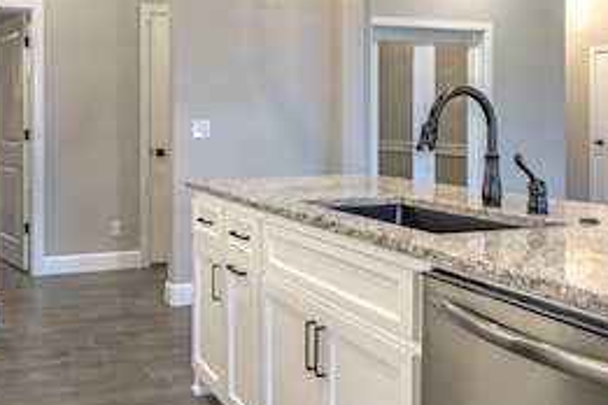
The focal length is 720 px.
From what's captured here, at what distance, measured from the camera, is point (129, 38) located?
560cm

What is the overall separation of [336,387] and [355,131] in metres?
2.96

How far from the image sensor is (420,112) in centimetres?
644

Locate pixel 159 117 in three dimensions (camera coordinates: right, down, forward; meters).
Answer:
(-1.19, -0.71, 5.79)

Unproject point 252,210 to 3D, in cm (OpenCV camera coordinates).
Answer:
(-17, 2, 237)

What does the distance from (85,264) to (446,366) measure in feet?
15.3

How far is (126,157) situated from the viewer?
225 inches

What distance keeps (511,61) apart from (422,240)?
5.51 meters

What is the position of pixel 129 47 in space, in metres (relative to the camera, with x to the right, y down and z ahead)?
(-1.41, -1.25, 5.61)

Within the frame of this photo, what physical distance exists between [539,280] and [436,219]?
1.11 m

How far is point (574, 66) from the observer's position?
28.5 feet

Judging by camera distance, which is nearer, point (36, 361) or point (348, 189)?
point (348, 189)

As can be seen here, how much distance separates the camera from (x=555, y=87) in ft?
22.4

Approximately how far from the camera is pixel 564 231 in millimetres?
1717

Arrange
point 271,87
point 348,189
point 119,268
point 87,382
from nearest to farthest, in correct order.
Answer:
point 348,189 < point 87,382 < point 271,87 < point 119,268

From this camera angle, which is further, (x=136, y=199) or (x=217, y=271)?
(x=136, y=199)

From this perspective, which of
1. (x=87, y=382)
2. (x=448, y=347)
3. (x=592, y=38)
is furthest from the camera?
(x=592, y=38)

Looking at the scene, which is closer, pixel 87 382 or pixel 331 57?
pixel 87 382

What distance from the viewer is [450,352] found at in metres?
1.41

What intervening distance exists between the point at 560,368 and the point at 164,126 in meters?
5.02

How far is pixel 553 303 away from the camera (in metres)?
1.20

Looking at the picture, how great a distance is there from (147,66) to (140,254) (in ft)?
5.01

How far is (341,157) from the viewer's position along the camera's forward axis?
4.66m
